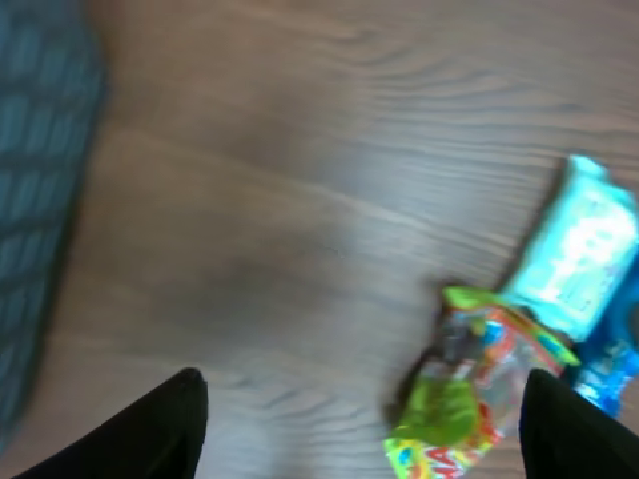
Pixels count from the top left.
[INFO] lens-to-spot at pixel x=376, y=165 distance: 33 cm.
[INFO] the spot at pixel x=117, y=282 distance from viewpoint: 34 cm.
[INFO] the spot at pixel x=179, y=445 depth (from camera): 9 cm.
[INFO] spatial distance the spot at pixel x=135, y=145 to the spot at pixel x=525, y=24: 31 cm.
[INFO] distance from camera to the spot at pixel x=89, y=76: 30 cm.
[INFO] depth at the spot at pixel x=525, y=24: 32 cm.
